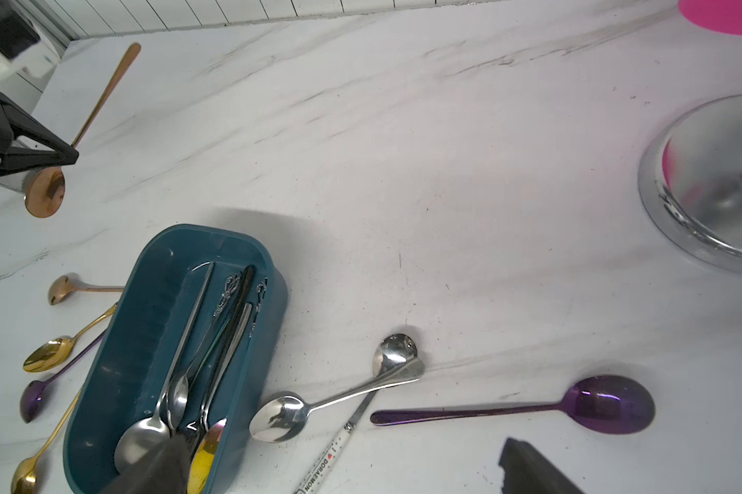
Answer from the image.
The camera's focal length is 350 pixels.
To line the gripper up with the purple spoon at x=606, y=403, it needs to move 19.1 centimetres right.
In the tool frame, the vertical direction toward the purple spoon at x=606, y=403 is down.
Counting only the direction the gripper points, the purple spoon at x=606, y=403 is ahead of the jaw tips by 12.2 centimetres.
